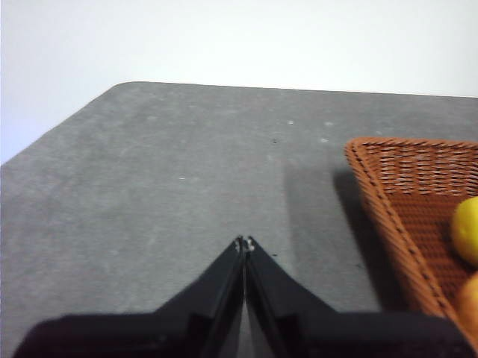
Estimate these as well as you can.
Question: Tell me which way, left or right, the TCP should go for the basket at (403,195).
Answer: right

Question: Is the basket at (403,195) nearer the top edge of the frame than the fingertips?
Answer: yes

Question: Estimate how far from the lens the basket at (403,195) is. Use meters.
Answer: 0.377

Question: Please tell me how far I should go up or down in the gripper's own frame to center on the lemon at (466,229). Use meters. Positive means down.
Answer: 0.062

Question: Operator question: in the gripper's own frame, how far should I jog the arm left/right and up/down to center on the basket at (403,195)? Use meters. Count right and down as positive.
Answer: 0.176, 0.077

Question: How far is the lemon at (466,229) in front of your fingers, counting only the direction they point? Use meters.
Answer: 0.127

